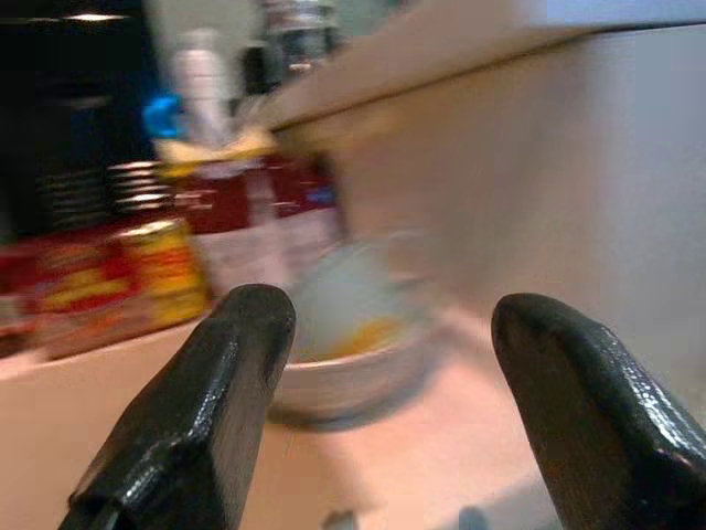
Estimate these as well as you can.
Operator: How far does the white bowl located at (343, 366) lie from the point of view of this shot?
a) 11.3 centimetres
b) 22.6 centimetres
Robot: b
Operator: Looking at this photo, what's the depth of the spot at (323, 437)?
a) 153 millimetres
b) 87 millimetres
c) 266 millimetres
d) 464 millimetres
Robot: c
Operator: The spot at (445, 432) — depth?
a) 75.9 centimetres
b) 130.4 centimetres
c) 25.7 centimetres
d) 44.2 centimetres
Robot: c
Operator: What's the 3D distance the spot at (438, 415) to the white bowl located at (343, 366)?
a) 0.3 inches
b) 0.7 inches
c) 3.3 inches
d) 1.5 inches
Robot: c
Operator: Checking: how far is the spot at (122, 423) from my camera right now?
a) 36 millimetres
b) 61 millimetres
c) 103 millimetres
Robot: b
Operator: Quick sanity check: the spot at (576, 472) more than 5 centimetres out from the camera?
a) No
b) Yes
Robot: b
